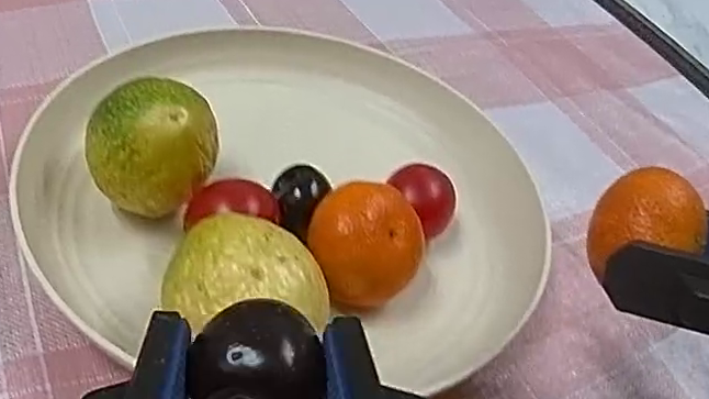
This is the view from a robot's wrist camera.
For the green-yellow fruit located at x=154, y=132 to end up at the cream plate located at x=294, y=98, does it shift right or left? Answer in JSON.
Answer:
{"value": "right"}
Would a 0.02 metres gap between the fingers be too small for the green-yellow fruit located at x=154, y=132? Answer in JSON.
Answer:
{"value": true}
